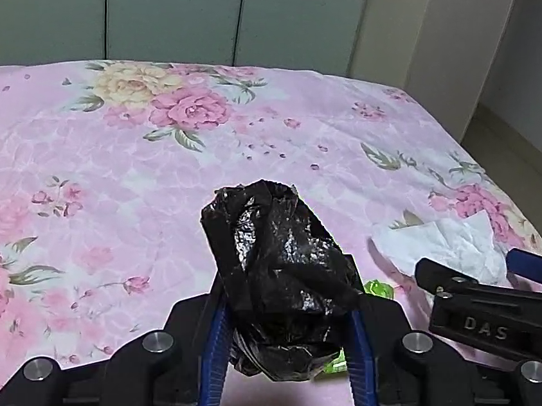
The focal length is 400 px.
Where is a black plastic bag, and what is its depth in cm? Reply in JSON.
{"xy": [291, 286], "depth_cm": 9.1}
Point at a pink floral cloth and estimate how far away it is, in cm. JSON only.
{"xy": [24, 213], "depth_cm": 23.2}
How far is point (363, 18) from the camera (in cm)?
112.2
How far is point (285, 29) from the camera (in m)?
1.07
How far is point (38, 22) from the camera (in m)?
0.83
